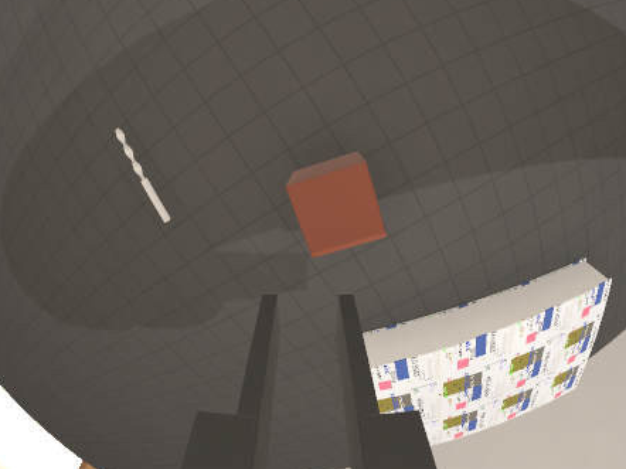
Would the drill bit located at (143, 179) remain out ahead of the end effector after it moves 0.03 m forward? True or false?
True
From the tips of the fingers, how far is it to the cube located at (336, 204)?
0.052 m
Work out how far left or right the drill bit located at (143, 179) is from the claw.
Left by 0.095 m
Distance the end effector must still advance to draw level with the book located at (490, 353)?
0.005 m
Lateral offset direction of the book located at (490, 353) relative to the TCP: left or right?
Right
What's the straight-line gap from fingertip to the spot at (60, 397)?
0.436 m
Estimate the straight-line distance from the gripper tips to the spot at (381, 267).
0.061 m
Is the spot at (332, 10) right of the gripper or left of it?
Right
